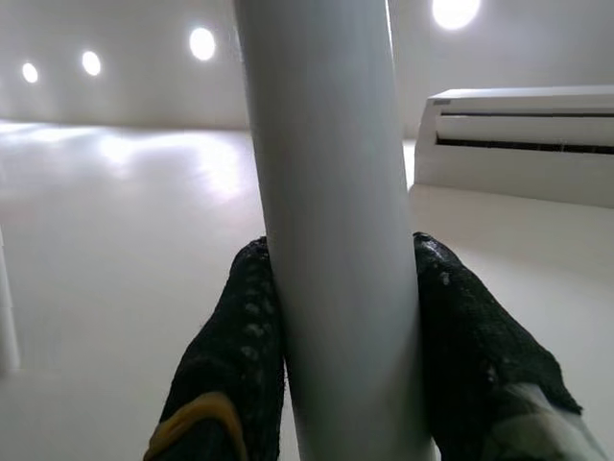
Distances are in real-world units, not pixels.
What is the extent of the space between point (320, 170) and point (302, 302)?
0.023 metres

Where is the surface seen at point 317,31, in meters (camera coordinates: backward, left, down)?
(-0.061, -0.002, -0.030)

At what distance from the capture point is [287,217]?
0.069 metres

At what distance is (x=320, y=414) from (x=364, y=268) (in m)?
0.029

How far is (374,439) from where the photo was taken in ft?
0.227

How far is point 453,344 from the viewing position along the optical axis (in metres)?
0.063

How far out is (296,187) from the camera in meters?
0.067

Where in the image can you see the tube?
[337,192]

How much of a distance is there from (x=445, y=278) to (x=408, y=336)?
13 mm

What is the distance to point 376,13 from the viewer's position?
0.064 meters

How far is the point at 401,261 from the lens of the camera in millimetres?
69

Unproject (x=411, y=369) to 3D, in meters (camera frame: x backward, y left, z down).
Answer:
(-0.069, -0.019, 0.026)

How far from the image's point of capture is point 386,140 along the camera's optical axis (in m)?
0.067

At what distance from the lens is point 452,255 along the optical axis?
0.248 feet
